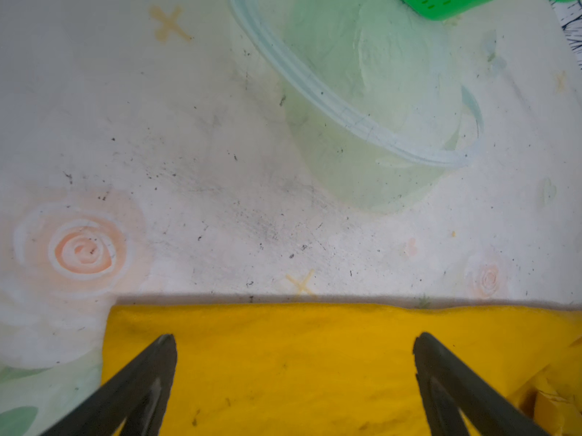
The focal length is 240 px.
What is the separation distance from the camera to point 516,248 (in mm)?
301

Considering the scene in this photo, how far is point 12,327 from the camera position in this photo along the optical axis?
0.437 feet

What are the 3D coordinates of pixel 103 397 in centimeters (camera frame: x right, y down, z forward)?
(-5.0, 4.5, 6.8)

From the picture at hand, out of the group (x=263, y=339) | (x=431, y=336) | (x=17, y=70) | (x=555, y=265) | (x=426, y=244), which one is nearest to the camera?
(x=431, y=336)

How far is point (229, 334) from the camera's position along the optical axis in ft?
0.561

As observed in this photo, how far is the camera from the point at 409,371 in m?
0.244

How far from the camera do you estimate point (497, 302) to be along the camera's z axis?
294mm

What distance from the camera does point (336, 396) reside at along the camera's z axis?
212mm

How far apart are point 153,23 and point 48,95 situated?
0.220 ft

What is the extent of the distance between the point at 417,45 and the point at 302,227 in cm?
19.0

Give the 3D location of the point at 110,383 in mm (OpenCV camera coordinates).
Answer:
(-51, 44, 72)

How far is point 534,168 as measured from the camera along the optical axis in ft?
0.995

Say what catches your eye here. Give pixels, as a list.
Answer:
- clear plastic bowl [333,106]

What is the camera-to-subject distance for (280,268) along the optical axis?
186 mm

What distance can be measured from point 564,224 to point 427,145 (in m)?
0.293

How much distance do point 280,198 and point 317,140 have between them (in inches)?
2.03

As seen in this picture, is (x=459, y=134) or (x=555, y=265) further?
(x=555, y=265)

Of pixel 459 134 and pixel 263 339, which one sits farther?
pixel 459 134
